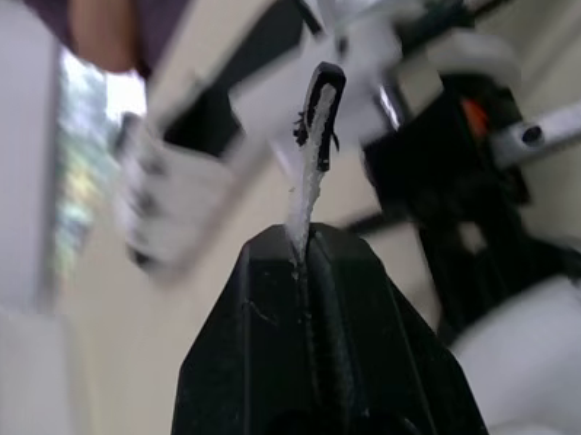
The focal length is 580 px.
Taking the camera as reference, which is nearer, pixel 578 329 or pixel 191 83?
pixel 578 329

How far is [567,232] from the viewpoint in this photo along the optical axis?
214mm

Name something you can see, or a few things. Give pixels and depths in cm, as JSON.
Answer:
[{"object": "white strap", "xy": [309, 162], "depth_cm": 8.9}]

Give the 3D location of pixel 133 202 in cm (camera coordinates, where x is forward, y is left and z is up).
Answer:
(41.5, 11.6, 1.1)

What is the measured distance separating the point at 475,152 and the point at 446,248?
0.039 m

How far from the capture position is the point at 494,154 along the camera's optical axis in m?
0.178

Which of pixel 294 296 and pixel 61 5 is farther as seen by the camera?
pixel 61 5

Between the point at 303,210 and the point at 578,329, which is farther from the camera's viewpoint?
the point at 578,329

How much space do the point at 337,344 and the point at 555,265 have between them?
0.441 feet

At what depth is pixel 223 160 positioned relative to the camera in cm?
39.8

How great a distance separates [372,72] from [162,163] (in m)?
0.256

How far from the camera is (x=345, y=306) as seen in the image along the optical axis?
2.77 inches

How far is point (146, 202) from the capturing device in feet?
1.362

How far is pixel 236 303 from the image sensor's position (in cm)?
7.2

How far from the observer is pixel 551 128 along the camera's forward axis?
175 mm

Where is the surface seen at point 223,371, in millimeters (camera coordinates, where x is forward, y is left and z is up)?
(64, 8, -17)

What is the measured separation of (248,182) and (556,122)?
0.804 ft

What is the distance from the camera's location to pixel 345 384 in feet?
0.208
